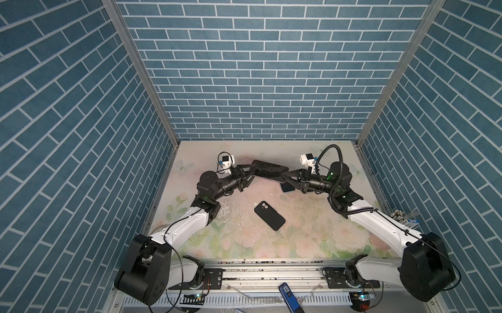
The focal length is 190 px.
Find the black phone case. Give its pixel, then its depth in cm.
(271, 216), 92.7 cm
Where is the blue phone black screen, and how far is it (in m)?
(285, 188), 1.004 m
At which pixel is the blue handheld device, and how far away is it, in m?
(292, 303), 0.690 m
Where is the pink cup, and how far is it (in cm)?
(398, 215), 73.1 cm
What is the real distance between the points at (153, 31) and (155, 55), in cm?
10.0
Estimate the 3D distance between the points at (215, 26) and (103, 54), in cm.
42.5
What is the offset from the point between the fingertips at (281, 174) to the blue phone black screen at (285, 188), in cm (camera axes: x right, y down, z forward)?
4.9, 9.5, 28.4
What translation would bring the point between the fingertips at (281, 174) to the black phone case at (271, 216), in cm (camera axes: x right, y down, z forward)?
-2.8, 21.9, 20.8
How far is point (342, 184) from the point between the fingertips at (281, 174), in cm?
21.2
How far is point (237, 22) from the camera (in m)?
0.764
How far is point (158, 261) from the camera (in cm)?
41.3
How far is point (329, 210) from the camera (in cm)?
94.5
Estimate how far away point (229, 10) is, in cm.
73.4
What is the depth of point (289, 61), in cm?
87.8
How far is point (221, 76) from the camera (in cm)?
93.9
